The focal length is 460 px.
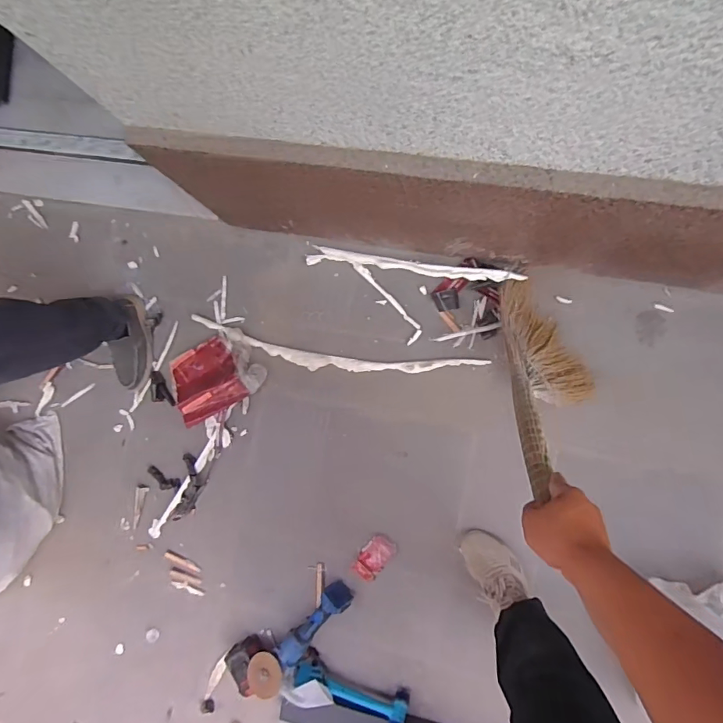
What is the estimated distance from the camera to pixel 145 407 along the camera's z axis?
1.34m

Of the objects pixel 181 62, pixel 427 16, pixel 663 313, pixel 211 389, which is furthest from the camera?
pixel 211 389

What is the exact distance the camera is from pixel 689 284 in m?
1.01

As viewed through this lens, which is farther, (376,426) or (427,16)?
(376,426)

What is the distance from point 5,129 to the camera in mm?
1500

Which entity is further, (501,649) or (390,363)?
(390,363)

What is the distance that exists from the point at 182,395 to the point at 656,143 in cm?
122.5

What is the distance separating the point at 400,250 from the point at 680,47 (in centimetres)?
79.0

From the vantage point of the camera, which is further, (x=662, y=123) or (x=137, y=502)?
(x=137, y=502)

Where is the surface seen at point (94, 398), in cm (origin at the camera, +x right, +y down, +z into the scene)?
(-78.6, 10.9, 135.8)

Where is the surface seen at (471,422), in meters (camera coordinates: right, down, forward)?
(0.280, 0.157, 1.177)

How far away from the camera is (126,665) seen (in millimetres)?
1269

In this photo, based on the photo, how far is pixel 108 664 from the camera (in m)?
1.28

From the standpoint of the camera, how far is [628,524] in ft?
3.78

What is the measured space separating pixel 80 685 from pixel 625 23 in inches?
71.15

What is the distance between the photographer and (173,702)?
124.9cm

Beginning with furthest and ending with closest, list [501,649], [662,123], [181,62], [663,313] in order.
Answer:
[663,313] > [501,649] > [181,62] > [662,123]

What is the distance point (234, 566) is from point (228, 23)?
1.22m

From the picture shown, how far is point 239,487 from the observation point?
1285mm

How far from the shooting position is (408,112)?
26.01 inches

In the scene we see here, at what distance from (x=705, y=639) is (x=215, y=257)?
51.02 inches

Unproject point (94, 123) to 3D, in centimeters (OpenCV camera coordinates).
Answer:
(-94.0, -83.8, 162.4)

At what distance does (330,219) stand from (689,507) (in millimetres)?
1118
